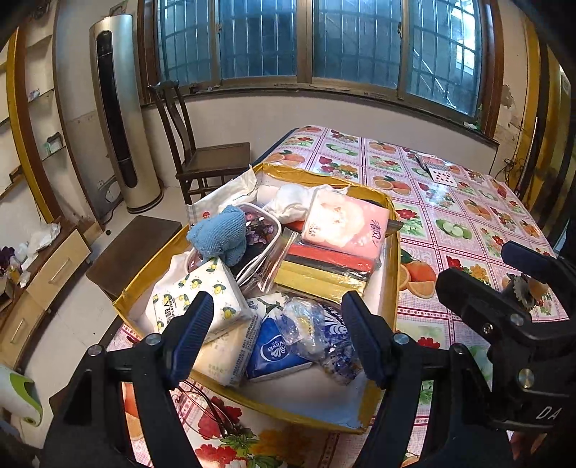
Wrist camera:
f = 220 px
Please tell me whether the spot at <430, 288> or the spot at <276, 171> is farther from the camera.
Depth comparison of the spot at <430, 288> and the spot at <276, 171>: the farther is the spot at <276, 171>.
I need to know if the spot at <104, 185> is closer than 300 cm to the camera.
yes
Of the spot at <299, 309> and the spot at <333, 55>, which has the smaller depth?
Weighing the spot at <299, 309> against the spot at <333, 55> for camera distance, the nearer is the spot at <299, 309>.
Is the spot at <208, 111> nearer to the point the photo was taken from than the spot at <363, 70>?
no
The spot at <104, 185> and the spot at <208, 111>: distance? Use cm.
The distance from the spot at <104, 185> to the spot at <208, 111> is 115.0 cm.
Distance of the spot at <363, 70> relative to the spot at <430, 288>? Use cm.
Straight-line distance, the spot at <430, 288> to the spot at <363, 70>: 151.6 cm.
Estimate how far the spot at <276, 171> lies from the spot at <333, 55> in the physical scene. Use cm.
The segment joining the spot at <333, 55> and the spot at <276, 171> has a length of 137.7 cm.
